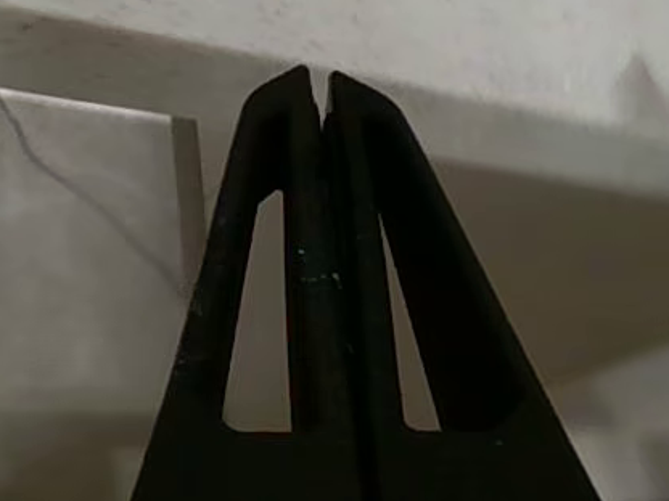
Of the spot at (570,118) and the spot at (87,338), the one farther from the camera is the spot at (570,118).
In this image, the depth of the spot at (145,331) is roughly 0.250 m.
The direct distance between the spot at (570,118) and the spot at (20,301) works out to 0.199 m.
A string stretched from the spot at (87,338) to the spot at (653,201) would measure 0.222 m.
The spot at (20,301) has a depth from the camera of 0.233 m.
